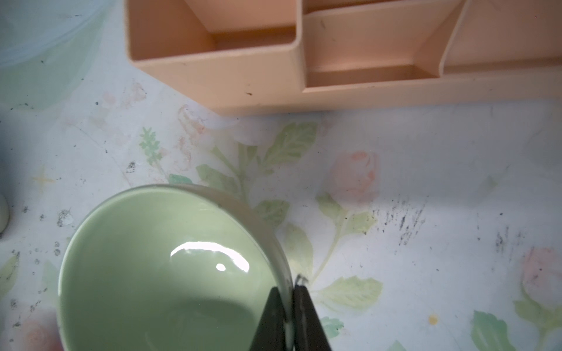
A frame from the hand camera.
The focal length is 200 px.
Can you tell me whether the pale green bowl near (x=164, y=270) or pixel (x=356, y=253) is closer to the camera? The closer one is the pale green bowl near (x=164, y=270).
how far away is pixel (x=93, y=315) from the pale green bowl near (x=164, y=270)
Give it in metres. Just about 0.03 m.
Length of the straight line joining pixel (x=367, y=322) and pixel (x=386, y=267) (metres)? It's about 0.05 m.
For this image, determine the depth of pixel (x=335, y=41). Give it in metres. Close to 0.13 m.
